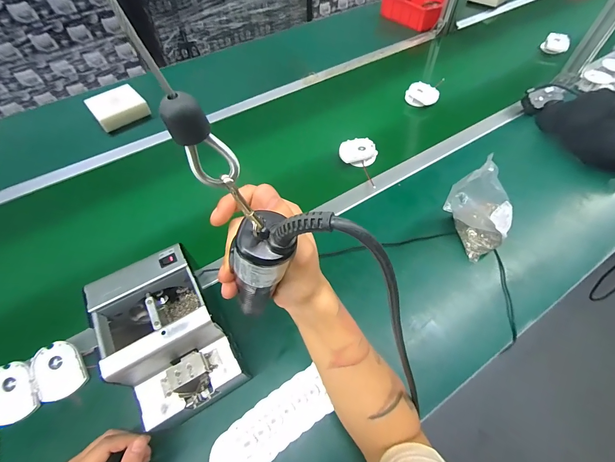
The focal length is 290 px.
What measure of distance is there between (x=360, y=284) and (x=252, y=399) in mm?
249

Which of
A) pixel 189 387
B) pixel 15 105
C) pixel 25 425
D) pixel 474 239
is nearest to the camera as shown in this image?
pixel 189 387

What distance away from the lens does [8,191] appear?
0.66m

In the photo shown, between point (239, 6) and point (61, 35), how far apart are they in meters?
1.08

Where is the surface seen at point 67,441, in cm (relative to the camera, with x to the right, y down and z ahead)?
(-33.5, 29.4, 40.7)

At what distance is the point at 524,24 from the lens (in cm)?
115.8

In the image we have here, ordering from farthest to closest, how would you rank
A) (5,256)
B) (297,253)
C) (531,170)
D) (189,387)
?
(531,170) > (5,256) > (189,387) > (297,253)

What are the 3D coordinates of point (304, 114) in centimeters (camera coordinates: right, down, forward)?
(-0.8, -33.5, 84.2)

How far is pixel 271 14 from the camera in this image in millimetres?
2187

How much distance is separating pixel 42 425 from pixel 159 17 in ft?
7.20

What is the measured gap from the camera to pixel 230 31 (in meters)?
2.10

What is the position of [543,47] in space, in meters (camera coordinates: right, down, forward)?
(0.808, -0.628, 0.998)

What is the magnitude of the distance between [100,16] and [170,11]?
1.273 ft

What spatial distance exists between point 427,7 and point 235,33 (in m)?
1.55

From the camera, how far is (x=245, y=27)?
2137 mm

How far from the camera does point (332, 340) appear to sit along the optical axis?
28.9 centimetres

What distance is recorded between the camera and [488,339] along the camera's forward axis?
1.545ft

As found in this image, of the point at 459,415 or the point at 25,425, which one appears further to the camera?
the point at 459,415

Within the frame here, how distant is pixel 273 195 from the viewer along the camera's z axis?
0.688ft

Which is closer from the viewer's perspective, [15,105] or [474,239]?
[474,239]

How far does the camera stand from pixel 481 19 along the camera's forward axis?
122.0 centimetres

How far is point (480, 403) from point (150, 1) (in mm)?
2586

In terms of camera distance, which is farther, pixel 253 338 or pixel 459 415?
pixel 459 415
